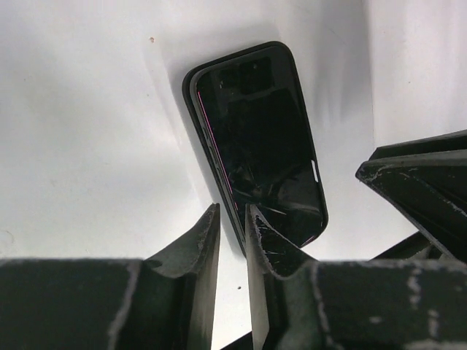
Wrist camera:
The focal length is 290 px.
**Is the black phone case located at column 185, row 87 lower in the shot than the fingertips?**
No.

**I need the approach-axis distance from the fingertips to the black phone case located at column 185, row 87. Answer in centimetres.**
Estimated 6.4cm.

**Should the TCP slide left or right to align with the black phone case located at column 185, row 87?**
Going by the photo, left.

